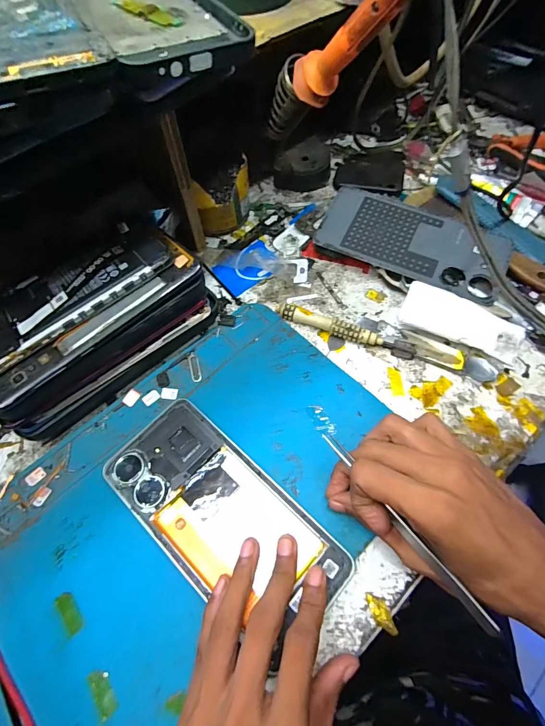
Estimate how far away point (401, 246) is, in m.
0.33
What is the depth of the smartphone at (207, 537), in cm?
23.9
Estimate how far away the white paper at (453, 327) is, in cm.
29.6
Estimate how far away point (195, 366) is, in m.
0.29
